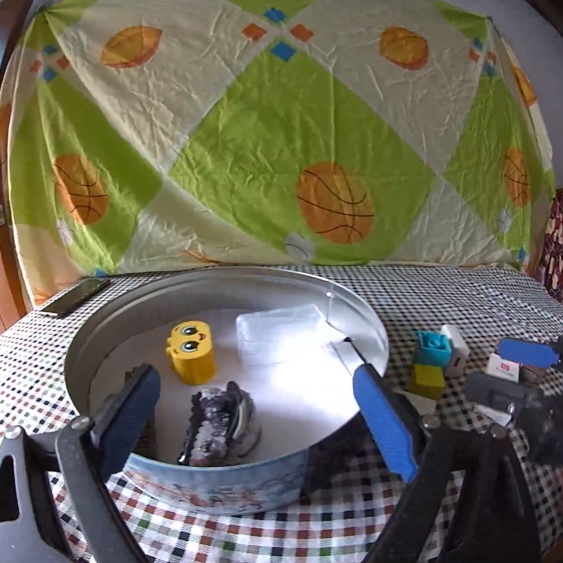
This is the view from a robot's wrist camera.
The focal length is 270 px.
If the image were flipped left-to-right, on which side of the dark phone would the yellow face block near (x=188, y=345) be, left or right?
left

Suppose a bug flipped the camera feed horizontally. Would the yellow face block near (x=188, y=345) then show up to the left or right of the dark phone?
left

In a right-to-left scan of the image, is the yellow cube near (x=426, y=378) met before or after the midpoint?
before

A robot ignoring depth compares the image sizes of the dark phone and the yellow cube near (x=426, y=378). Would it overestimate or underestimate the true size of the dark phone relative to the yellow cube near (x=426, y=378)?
underestimate

